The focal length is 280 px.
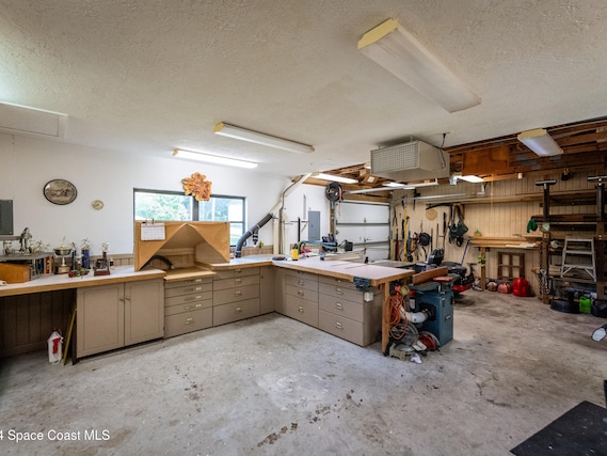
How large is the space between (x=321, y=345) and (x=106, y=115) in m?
3.53

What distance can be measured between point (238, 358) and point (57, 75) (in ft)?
10.1

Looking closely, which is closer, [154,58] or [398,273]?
[154,58]

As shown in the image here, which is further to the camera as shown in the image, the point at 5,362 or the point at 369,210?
the point at 369,210

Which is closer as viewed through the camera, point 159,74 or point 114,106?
point 159,74

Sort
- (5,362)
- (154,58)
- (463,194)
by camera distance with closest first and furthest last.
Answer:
(154,58), (5,362), (463,194)

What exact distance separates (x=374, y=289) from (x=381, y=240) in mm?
5921

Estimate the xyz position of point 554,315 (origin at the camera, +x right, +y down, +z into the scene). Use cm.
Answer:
(447, 156, 493)

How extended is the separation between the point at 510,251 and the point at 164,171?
308 inches

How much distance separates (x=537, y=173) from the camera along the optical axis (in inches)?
240

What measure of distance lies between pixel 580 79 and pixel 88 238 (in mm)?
5583

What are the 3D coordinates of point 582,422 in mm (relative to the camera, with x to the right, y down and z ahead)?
(2232, 1550, 2208)

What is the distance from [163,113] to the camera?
279 cm

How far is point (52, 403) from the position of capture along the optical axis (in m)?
2.48

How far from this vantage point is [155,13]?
144 cm

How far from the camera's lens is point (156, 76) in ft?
6.82

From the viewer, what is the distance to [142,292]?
3.58m

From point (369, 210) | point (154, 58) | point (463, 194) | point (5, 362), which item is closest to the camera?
point (154, 58)

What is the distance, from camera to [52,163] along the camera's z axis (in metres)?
3.70

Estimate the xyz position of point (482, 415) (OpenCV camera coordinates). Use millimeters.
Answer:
(1481, 1550, 2292)

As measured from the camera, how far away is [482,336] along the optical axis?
390 cm

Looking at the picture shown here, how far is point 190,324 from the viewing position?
4015mm

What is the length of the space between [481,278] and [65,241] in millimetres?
8322
